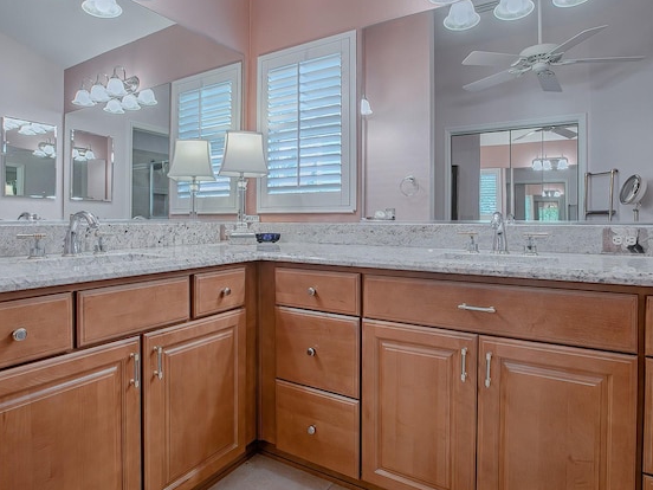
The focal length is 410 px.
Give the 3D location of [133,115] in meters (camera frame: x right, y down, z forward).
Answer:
(-0.97, -0.65, 2.00)

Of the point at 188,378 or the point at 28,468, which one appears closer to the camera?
the point at 28,468

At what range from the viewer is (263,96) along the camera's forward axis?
256 cm

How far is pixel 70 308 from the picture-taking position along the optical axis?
1055 millimetres

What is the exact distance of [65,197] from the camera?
168cm

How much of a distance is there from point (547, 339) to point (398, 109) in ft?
4.53

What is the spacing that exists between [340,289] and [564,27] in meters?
1.43

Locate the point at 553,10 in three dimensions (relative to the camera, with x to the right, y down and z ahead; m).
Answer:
(0.96, -0.99, 1.70)

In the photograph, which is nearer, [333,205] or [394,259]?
[394,259]

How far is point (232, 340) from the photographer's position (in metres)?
1.59

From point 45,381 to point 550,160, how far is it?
6.28ft

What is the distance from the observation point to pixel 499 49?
1816 millimetres

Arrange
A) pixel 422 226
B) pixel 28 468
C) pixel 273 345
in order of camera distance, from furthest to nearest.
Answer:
pixel 422 226 → pixel 273 345 → pixel 28 468

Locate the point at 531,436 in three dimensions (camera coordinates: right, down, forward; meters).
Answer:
(0.59, 0.55, 1.19)

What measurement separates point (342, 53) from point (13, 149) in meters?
1.64

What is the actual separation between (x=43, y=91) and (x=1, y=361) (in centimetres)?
118

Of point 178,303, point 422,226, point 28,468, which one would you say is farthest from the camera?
point 422,226

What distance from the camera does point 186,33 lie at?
2.22 m

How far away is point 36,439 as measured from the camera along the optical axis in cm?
100

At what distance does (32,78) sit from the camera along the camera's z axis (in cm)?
156

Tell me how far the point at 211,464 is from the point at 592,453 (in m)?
1.23

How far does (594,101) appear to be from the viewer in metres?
1.62

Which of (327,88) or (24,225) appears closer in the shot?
(24,225)
